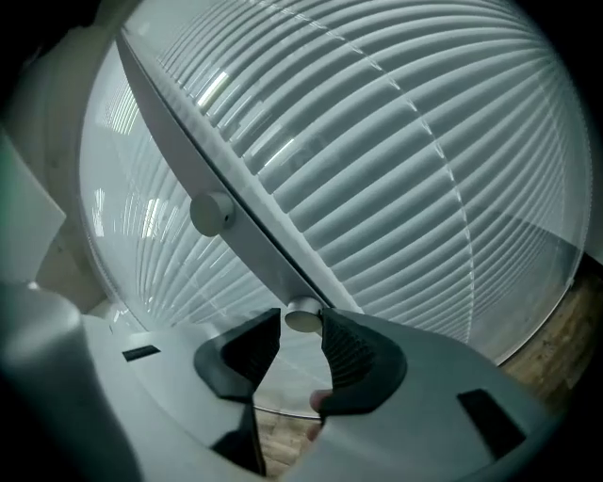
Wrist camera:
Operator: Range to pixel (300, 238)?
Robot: Approx. 12.7 centimetres
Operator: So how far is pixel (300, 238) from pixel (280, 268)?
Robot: Approx. 3.3 centimetres
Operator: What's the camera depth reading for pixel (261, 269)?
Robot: Approx. 11.3 centimetres
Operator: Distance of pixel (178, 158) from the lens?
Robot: Approx. 9.8 centimetres
